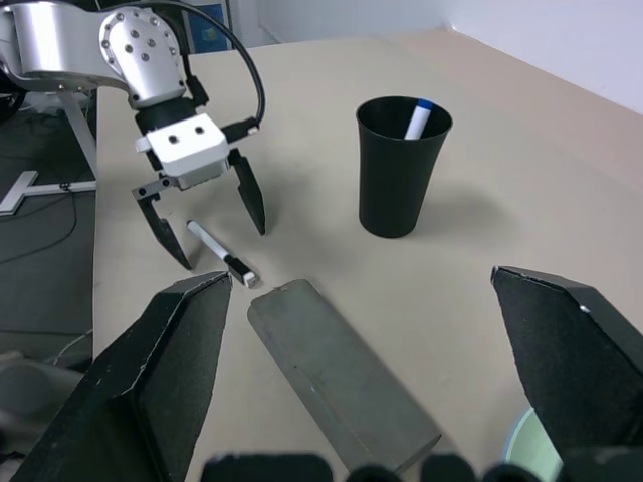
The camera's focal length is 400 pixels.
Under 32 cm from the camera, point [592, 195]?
no
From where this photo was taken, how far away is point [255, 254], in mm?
355 mm
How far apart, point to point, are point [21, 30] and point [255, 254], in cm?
22.9 cm
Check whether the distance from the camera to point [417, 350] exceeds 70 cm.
no
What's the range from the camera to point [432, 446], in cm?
24.0 cm
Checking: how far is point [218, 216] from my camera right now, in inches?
15.4 in
